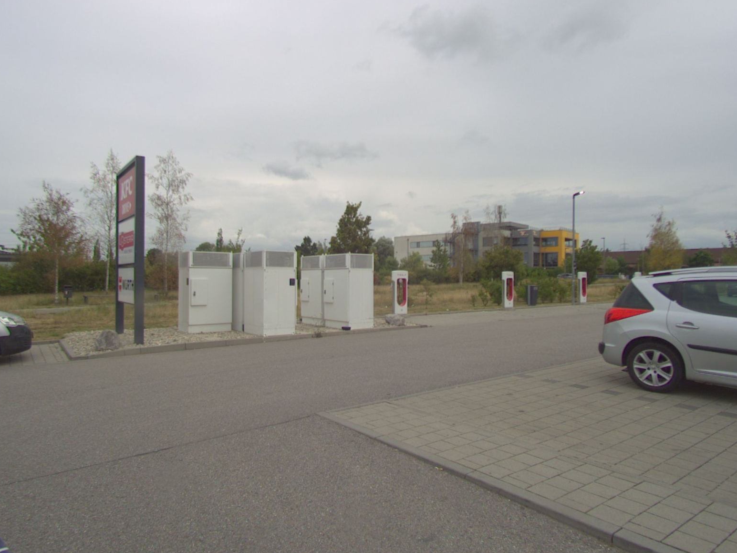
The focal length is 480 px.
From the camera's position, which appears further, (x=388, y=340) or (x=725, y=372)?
(x=388, y=340)

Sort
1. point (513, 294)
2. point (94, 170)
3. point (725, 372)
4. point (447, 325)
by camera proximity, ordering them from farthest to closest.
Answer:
1. point (94, 170)
2. point (513, 294)
3. point (447, 325)
4. point (725, 372)

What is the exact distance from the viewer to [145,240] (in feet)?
35.3

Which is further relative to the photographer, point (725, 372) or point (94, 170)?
point (94, 170)

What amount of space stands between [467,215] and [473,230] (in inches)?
106

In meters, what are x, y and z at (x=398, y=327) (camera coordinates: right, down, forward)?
(0.94, 1.60, 15.40)

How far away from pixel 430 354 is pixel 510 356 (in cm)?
151

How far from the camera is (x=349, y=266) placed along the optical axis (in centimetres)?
1414

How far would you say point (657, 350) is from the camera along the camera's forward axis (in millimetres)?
6133

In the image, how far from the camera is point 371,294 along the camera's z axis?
48.1ft

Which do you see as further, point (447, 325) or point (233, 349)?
point (447, 325)

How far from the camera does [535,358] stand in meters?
8.84

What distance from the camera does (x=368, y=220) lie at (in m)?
28.7

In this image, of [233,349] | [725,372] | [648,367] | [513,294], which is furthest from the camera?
[513,294]

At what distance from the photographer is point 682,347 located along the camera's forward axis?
588 centimetres

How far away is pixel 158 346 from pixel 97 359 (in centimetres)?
146

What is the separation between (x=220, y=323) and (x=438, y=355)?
22.2 ft

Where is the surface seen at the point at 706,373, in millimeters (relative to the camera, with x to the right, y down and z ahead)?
(3846, 1082, 5719)

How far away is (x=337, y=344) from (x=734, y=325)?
8.01 metres

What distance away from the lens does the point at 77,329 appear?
1456 cm

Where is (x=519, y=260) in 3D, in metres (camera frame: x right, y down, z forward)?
(13.11, -1.38, 42.44)

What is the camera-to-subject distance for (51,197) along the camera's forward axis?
25.1 metres

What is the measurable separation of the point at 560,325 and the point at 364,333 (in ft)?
23.1
